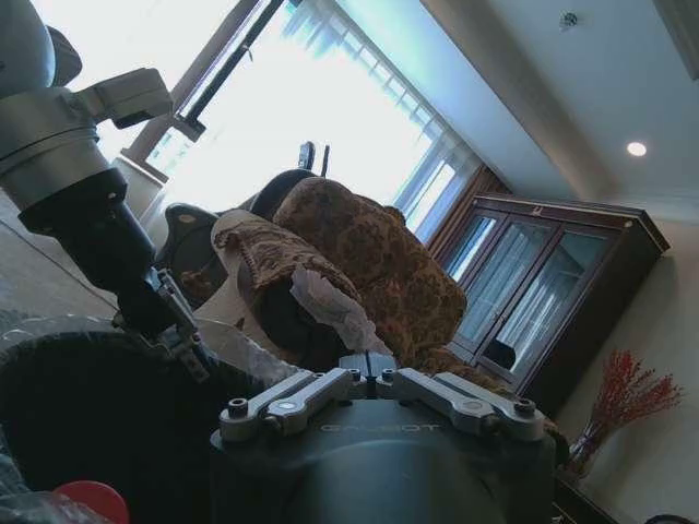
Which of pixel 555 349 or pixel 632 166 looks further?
pixel 632 166

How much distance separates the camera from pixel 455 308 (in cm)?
185.4

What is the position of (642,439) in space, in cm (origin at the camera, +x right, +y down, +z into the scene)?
(158.8, 93.0, 224.6)

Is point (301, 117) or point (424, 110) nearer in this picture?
point (301, 117)

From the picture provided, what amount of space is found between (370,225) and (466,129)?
7.607 feet

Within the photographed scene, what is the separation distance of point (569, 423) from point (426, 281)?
1585mm

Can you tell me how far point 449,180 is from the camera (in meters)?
3.924

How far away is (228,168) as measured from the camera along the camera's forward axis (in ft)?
10.399

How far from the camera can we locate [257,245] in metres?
1.041

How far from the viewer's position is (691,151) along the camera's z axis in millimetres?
2472

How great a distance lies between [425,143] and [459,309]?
89.70 inches

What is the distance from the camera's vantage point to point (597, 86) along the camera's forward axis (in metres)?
2.485

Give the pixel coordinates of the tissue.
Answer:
(328, 307)

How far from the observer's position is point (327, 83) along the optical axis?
10.823ft

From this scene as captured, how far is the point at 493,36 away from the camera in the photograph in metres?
2.640

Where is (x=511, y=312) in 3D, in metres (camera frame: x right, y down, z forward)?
(1.131, 0.324, 2.880)

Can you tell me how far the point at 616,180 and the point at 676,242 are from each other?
684 mm
